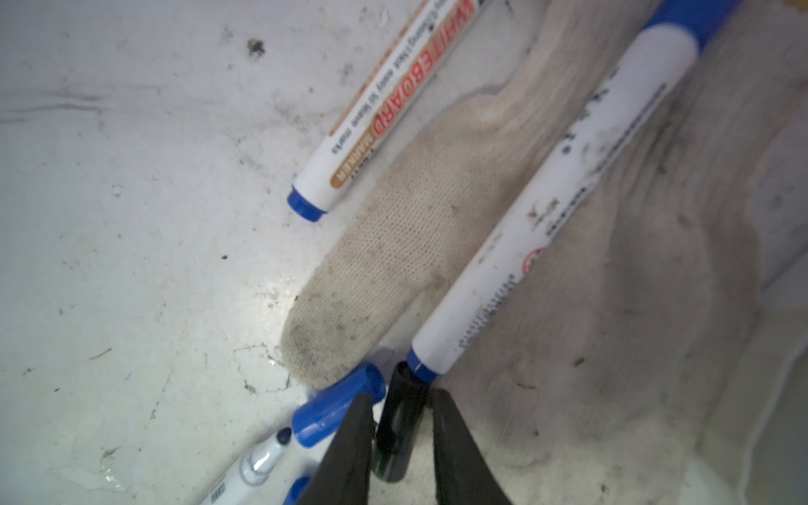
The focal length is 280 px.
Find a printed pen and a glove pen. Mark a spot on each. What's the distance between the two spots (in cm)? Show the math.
Printed pen: pixel (384, 110), depth ≈ 7.9 cm
Glove pen: pixel (546, 209), depth ≈ 7.2 cm
Offset in the image plane ≈ 5.0 cm
Depth offset = 7.9 - 7.2 = 0.7 cm
Straight-line distance = sqrt(offset in the image plane^2 + depth offset^2) = sqrt(5.0^2 + 0.7^2) = 5.0 cm
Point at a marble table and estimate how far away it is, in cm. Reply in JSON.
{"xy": [131, 219], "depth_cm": 10.6}
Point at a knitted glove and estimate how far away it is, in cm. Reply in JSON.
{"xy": [437, 227], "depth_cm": 8.8}
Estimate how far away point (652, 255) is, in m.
0.081
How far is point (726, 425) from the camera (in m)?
0.085
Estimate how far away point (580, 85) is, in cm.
7.5
